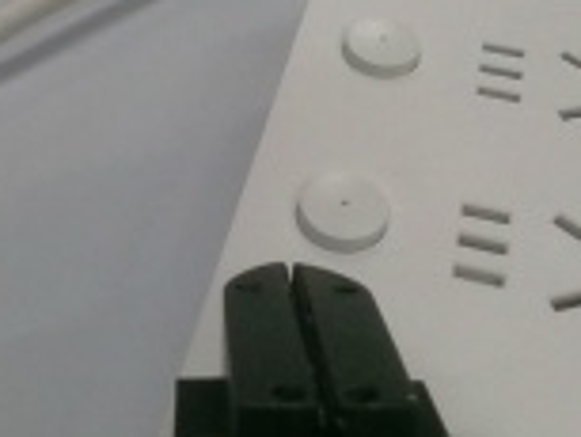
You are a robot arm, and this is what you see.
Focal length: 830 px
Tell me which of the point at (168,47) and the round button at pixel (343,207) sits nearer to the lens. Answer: Pretty sure it's the round button at pixel (343,207).
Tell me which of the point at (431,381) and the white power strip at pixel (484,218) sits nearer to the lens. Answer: Pretty sure it's the point at (431,381).
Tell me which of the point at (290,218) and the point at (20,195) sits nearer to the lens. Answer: Pretty sure it's the point at (290,218).
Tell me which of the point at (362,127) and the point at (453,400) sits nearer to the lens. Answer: Pretty sure it's the point at (453,400).
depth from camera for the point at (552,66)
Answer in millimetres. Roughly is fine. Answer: The camera is 161 mm from the point at (552,66).
